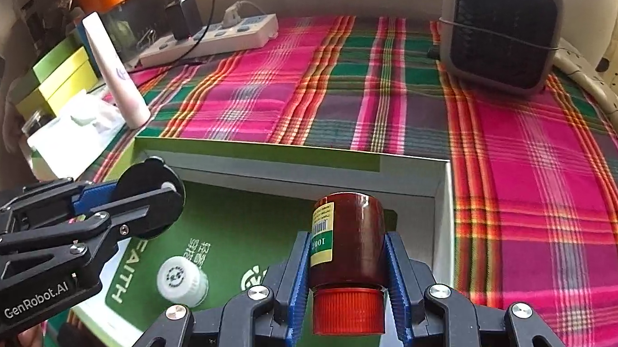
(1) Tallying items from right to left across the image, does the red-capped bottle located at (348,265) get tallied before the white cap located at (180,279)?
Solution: yes
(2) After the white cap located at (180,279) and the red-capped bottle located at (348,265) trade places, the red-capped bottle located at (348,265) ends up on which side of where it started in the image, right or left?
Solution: left
